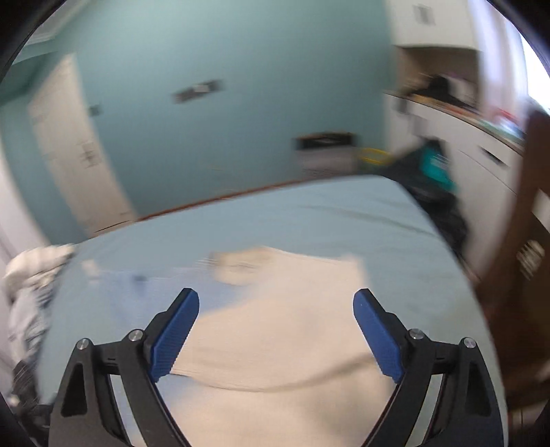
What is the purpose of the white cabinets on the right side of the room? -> Storing household items.
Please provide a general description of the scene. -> Two dark gripper fingers with blue pads extend over a broad, pale blue surface on which cream and light blue fabric is lying. The background is blurred and shows a blue-green wall, a white door on the left and white cabinets on the right.
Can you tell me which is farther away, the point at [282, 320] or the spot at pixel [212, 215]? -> the spot at pixel [212, 215]
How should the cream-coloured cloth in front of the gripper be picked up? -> Pinch a fold and lift gently.
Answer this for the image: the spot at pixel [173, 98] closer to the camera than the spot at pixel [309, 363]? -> nope
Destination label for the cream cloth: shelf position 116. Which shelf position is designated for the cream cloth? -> The cream cloth is designated for shelf position 116.
